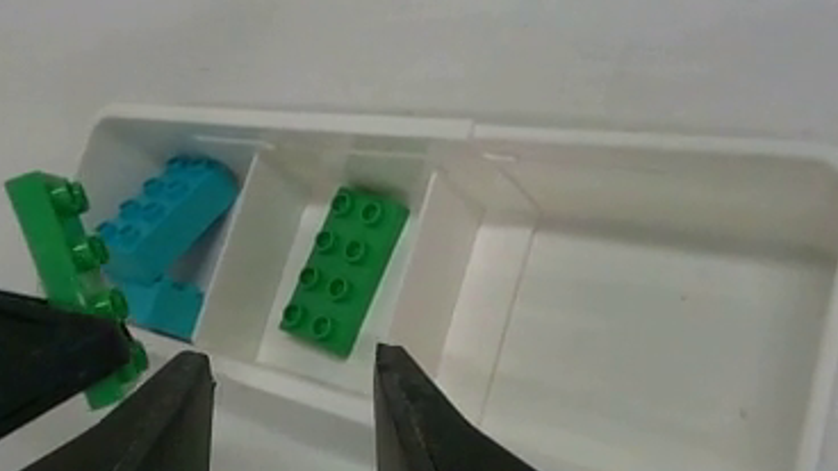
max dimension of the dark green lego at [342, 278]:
2.5 in
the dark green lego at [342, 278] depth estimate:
13.7 in
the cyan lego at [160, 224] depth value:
15.1 in
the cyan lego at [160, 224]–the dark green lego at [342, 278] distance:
3.5 in
